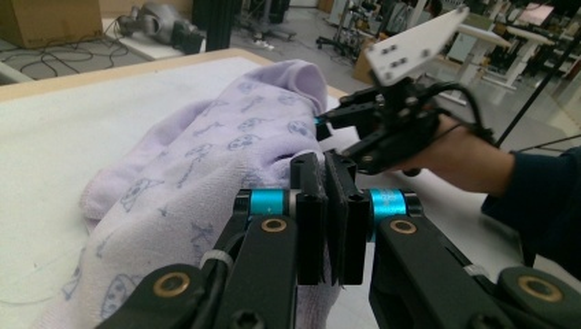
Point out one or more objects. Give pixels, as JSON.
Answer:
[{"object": "cloth", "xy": [206, 150]}]

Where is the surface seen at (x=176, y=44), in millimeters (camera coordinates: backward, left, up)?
(-2229, 863, 904)

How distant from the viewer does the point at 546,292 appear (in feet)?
0.170

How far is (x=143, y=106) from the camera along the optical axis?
349 millimetres

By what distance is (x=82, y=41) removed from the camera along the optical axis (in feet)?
6.569

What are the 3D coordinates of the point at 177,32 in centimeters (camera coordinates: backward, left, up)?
(-218.0, 83.5, 97.5)

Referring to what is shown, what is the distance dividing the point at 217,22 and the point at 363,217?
147.5cm

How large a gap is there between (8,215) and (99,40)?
2.417 metres

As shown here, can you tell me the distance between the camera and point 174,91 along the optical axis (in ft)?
1.306

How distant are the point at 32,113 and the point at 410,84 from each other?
361 millimetres

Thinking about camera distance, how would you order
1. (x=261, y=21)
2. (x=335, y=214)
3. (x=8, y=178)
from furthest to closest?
(x=261, y=21)
(x=8, y=178)
(x=335, y=214)

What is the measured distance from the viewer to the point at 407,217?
0.075m

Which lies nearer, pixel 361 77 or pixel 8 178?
pixel 8 178

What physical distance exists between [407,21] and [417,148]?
3.362 m

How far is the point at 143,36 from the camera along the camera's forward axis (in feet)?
7.383

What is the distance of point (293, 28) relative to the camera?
3.916 metres

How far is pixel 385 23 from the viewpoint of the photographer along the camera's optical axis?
3.036 meters

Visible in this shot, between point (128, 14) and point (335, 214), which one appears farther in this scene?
point (128, 14)
